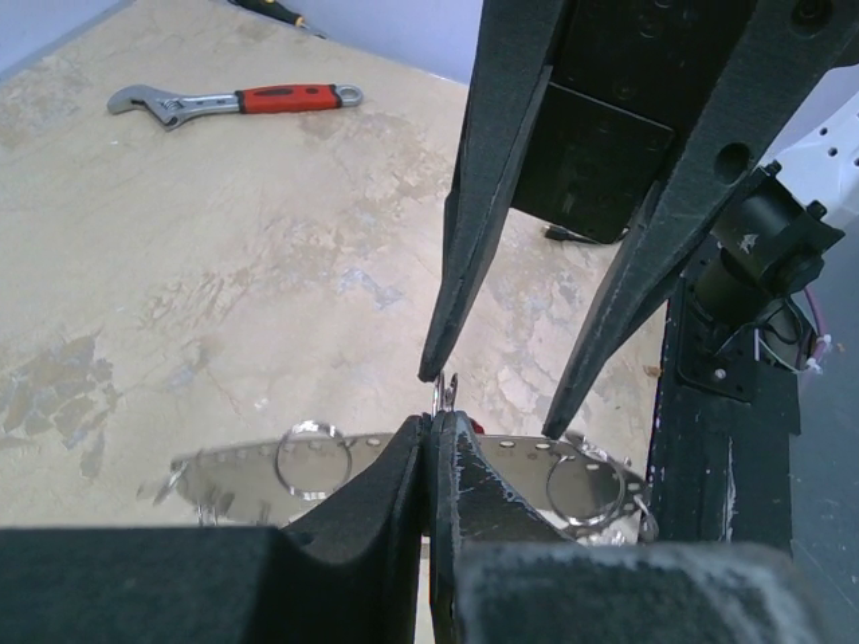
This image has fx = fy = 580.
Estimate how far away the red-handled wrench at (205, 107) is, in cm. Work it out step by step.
True size: about 22.9 cm
Endpoints: (108, 107), (337, 107)
Size in the image = 337 - 108 = 229 px
Depth = focal length * true size / size in the image = 580 * 22.9 / 229 = 58.0 cm
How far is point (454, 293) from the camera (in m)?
0.148
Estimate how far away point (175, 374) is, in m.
0.427
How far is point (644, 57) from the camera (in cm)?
14.8
